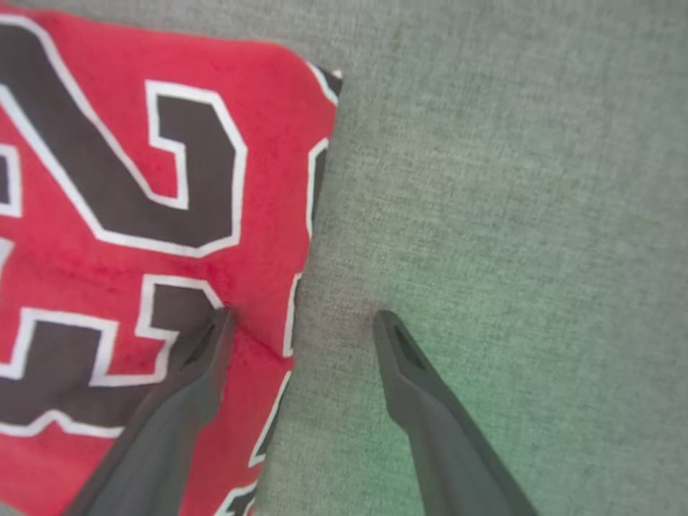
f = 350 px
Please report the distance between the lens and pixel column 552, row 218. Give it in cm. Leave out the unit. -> 9.9
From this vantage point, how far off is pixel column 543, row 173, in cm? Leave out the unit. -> 9.8
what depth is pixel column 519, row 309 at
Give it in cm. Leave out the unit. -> 10.1
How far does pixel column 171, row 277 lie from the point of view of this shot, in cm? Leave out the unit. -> 9.2
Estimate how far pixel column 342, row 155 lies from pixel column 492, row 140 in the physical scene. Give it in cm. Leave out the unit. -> 3.9
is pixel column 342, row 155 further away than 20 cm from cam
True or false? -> false
